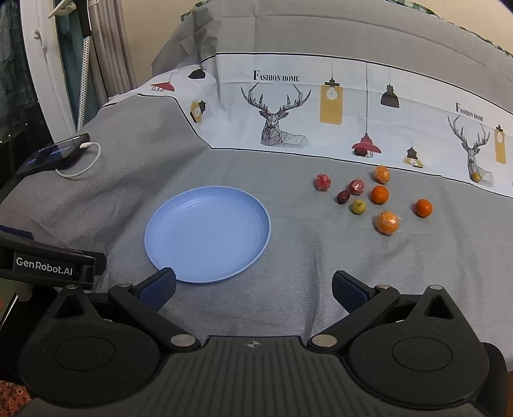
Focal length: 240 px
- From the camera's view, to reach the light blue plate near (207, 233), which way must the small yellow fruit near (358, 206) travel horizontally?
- left
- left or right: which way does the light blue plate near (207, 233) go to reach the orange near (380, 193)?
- right
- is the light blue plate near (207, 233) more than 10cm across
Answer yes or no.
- yes
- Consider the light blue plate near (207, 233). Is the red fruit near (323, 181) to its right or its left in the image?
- right
